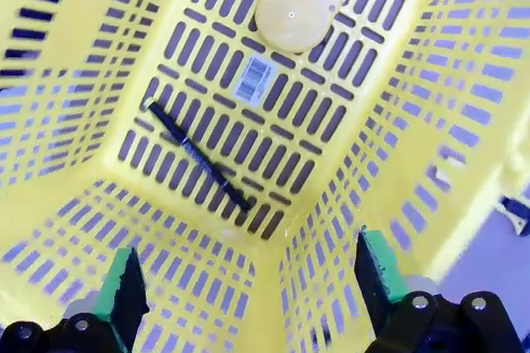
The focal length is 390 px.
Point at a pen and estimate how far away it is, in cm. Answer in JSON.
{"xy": [181, 137], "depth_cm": 33.5}
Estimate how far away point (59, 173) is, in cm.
30.1
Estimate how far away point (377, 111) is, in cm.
28.5
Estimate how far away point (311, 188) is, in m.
0.329
